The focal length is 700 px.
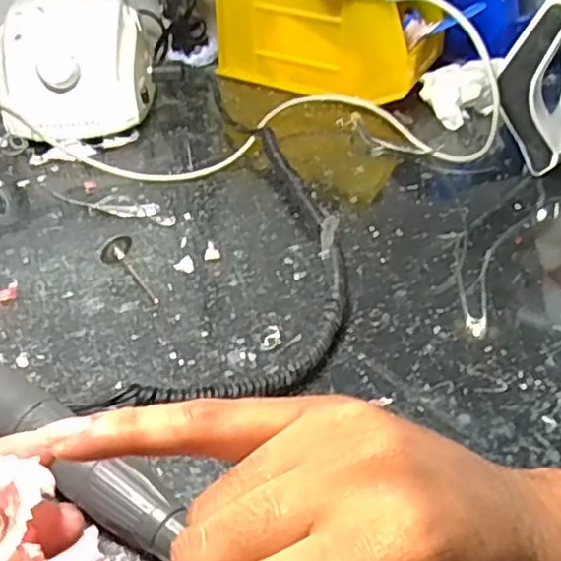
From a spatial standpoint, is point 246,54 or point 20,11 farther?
point 246,54

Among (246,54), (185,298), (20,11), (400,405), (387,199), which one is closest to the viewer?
(400,405)

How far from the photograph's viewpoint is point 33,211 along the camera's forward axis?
1.492ft

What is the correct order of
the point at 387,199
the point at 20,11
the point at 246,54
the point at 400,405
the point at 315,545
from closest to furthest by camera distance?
1. the point at 315,545
2. the point at 400,405
3. the point at 387,199
4. the point at 20,11
5. the point at 246,54

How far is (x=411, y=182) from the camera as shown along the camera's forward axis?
0.49 metres

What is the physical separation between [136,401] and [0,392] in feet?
0.19

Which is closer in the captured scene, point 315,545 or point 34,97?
point 315,545

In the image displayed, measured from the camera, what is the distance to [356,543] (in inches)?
5.85

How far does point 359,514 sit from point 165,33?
55.7 centimetres

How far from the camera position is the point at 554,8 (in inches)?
16.40

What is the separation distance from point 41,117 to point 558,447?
1.306ft

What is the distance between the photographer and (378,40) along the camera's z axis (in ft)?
1.76

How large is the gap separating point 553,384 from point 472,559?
0.674 ft

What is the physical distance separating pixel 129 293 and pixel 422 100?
0.987 feet

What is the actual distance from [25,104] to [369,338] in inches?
12.07

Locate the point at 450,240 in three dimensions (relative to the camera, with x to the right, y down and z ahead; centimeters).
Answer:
(10.5, -2.4, 43.7)

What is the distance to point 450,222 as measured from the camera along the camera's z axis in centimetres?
45.2

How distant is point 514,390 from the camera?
0.34m

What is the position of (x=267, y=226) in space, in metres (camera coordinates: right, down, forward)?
(-0.009, -0.034, 0.447)

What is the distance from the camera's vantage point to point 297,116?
1.864 feet

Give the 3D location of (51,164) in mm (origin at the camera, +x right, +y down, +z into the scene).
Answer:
(-163, -82, 501)

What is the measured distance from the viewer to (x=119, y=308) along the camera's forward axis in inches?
15.02

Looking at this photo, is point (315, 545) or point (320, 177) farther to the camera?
point (320, 177)
